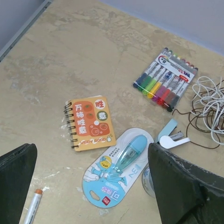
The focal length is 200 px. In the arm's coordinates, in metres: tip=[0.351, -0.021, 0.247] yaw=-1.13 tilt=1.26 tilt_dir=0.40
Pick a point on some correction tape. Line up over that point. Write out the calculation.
Correction tape: pixel (118, 167)
Where the gripper would land: (82, 181)
Gap right in the picture ~ 0.063 m
Gap up in the picture ~ 0.022 m
Picture right, in the arm's axes = (cos(yaw), sin(yaw)) = (cos(-1.13), sin(-1.13)) = (0.427, -0.904)
Picture up, in the arm's axes = (-sin(yaw), cos(yaw)) = (0.904, 0.427)
Move = gap right * picture right + gap up * picture up = 0.063 * (0.427, -0.904) + 0.022 * (0.904, 0.427) = (0.047, -0.048) m
Goal = tip + move = (0.351, -0.021) + (0.047, -0.048) = (0.398, -0.069) m
Length of the move = sqrt(0.047**2 + (-0.048)**2) = 0.067 m
Already lined up (within 0.02 m)? 0.067 >= 0.02, so no
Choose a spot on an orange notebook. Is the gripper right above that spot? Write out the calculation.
Orange notebook: pixel (90, 122)
Where the gripper would land: (82, 181)
Gap right in the picture ~ 0.011 m
Gap up in the picture ~ 0.106 m
Picture right, in the arm's axes = (cos(yaw), sin(yaw)) = (cos(-1.13), sin(-1.13)) = (0.427, -0.904)
Picture up, in the arm's axes = (-sin(yaw), cos(yaw)) = (0.904, 0.427)
Move = gap right * picture right + gap up * picture up = 0.011 * (0.427, -0.904) + 0.106 * (0.904, 0.427) = (0.101, 0.035) m
Goal = tip + move = (0.351, -0.021) + (0.101, 0.035) = (0.452, 0.014) m
Length of the move = sqrt(0.101**2 + 0.035**2) = 0.107 m
Lined up (within 0.02 m)? 0.107 >= 0.02, so no
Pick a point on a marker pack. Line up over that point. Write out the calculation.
Marker pack: pixel (165, 78)
Where the gripper would land: (82, 181)
Gap right in the picture ~ 0.176 m
Gap up in the picture ~ 0.217 m
Picture right, in the arm's axes = (cos(yaw), sin(yaw)) = (cos(-1.13), sin(-1.13)) = (0.427, -0.904)
Picture up, in the arm's axes = (-sin(yaw), cos(yaw)) = (0.904, 0.427)
Move = gap right * picture right + gap up * picture up = 0.176 * (0.427, -0.904) + 0.217 * (0.904, 0.427) = (0.271, -0.066) m
Goal = tip + move = (0.351, -0.021) + (0.271, -0.066) = (0.622, -0.087) m
Length of the move = sqrt(0.271**2 + (-0.066)**2) = 0.279 m
Already lined up (within 0.02 m)? 0.279 >= 0.02, so no
